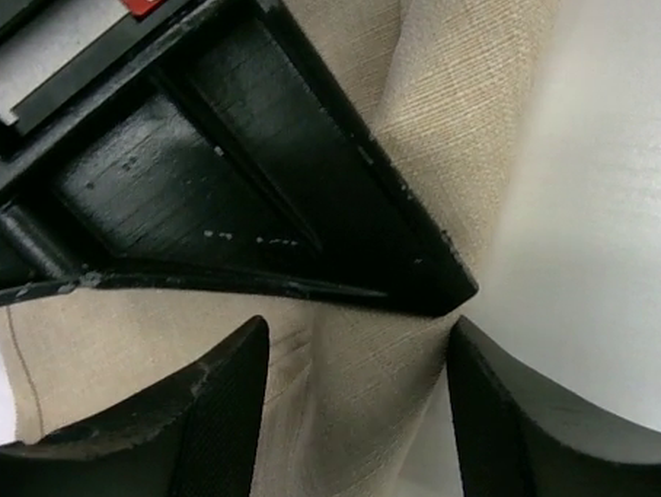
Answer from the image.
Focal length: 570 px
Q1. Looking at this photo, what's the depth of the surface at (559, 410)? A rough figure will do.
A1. 9 centimeters

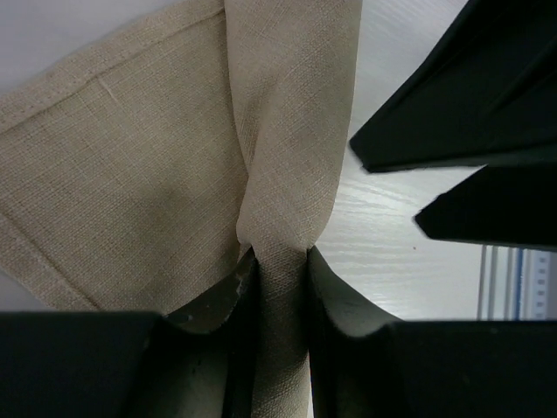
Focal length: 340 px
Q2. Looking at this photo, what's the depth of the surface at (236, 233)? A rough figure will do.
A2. 14 centimeters

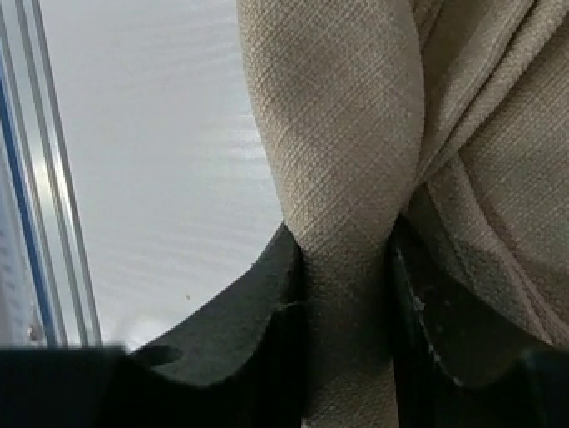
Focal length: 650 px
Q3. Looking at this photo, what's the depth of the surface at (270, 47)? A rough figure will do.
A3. 12 centimeters

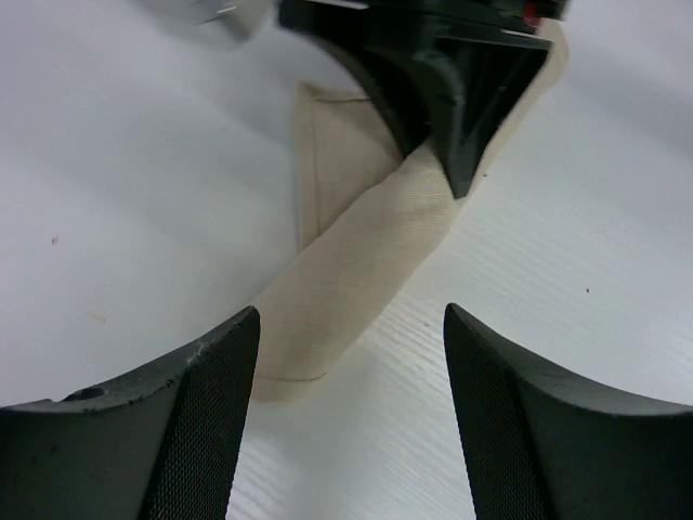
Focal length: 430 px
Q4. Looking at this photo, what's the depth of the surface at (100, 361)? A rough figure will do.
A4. 20 centimeters

